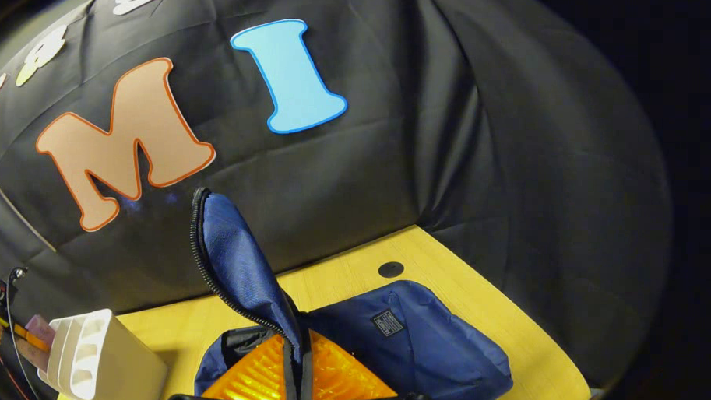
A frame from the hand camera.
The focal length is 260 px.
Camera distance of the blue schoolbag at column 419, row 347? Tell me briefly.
The blue schoolbag at column 419, row 347 lies at roughly 28.6 cm from the camera.
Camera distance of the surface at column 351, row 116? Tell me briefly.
The surface at column 351, row 116 lies at roughly 44.3 cm from the camera.
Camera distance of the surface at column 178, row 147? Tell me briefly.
The surface at column 178, row 147 lies at roughly 33.4 cm from the camera.
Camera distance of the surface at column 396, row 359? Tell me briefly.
The surface at column 396, row 359 lies at roughly 27.7 cm from the camera.
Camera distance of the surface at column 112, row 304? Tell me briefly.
The surface at column 112, row 304 lies at roughly 36.4 cm from the camera.
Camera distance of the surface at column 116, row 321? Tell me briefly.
The surface at column 116, row 321 lies at roughly 22.3 cm from the camera.
